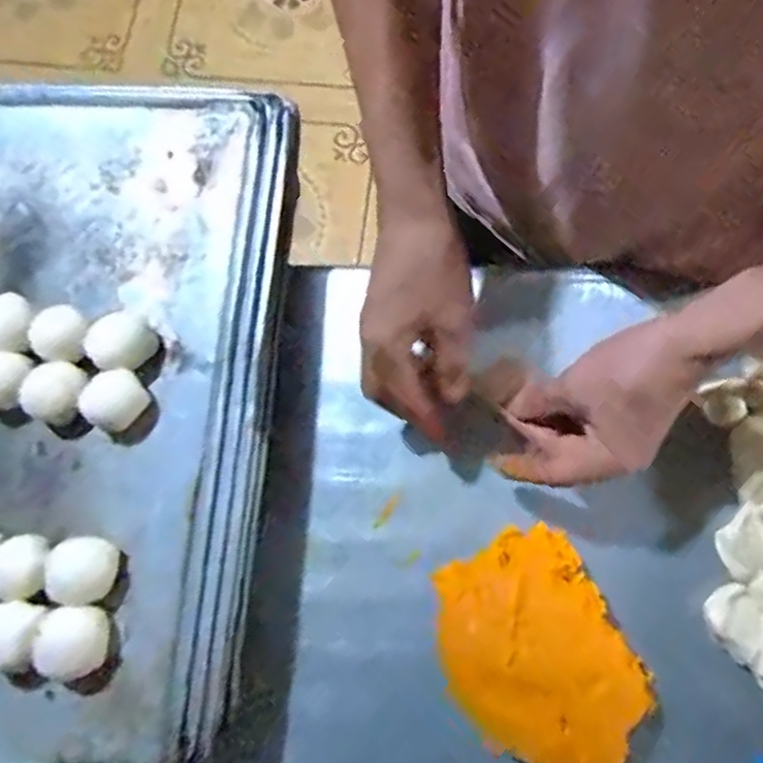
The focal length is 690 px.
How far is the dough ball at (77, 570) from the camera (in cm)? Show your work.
Opposite edges: (43, 570), (119, 570)
Real size ≈ 4.7 cm
Size in the image = 119 - 43 = 76 px
Depth = focal length · real size / size in the image = 690 · 4.7 / 76 = 42.7 cm
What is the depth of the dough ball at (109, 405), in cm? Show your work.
Opposite edges: (87, 422), (137, 376)
Real size ≈ 4.5 cm
Size in the image = √((137 - 87)² + (422 - 376)²) = 68 px
Depth = focal length · real size / size in the image = 690 · 4.5 / 68 = 45.7 cm
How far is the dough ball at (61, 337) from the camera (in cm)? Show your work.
Opposite edges: (27, 333), (85, 333)
Real size ≈ 4.0 cm
Size in the image = 85 - 27 = 58 px
Depth = focal length · real size / size in the image = 690 · 4.0 / 58 = 47.6 cm
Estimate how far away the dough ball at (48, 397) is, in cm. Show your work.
Opposite edges: (63, 361), (44, 423)
Real size ≈ 4.3 cm
Size in the image = √((63 - 44)² + (423 - 361)²) = 65 px
Depth = focal length · real size / size in the image = 690 · 4.3 / 65 = 45.6 cm
